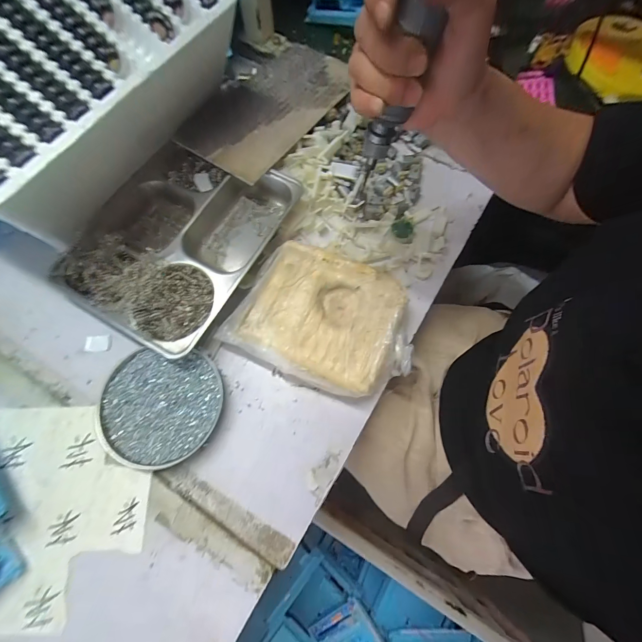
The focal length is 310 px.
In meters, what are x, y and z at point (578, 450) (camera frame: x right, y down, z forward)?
(0.168, 0.085, 0.200)

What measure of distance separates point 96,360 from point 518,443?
0.457m

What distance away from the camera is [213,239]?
43.2 centimetres

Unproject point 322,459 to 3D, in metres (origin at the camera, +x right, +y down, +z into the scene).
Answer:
(0.001, 0.159, 0.351)

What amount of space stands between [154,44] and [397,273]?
1.224 feet

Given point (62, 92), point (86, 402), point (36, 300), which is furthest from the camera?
point (36, 300)

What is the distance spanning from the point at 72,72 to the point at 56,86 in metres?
0.021

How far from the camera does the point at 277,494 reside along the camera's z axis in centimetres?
34.1

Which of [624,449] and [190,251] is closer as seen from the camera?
[624,449]

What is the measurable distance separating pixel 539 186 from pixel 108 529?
57.5 cm

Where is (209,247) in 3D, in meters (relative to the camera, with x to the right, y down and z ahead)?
(-0.155, -0.103, 0.425)

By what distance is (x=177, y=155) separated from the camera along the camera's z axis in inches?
17.37

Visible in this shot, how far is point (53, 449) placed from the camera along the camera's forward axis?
0.343 meters

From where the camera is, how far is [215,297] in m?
0.375

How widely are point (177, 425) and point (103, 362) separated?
0.132 metres

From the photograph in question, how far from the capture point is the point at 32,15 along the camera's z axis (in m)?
0.280

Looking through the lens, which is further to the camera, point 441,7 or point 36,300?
point 36,300

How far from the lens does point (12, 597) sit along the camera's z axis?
11.96 inches

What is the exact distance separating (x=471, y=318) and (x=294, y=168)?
35.5cm

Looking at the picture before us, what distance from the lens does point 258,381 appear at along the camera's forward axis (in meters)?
0.377

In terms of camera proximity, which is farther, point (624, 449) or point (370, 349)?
point (370, 349)

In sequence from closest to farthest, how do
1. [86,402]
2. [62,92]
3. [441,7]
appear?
[441,7] < [62,92] < [86,402]

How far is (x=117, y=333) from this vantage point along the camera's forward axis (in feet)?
1.281
